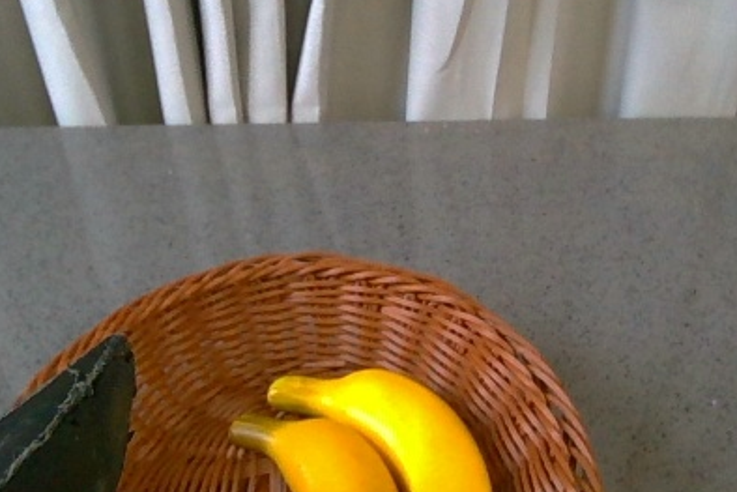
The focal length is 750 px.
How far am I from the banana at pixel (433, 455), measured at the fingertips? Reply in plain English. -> 21.7 centimetres away.
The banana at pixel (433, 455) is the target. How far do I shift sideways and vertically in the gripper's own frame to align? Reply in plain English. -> Go 1.2 centimetres right and 17.2 centimetres down.
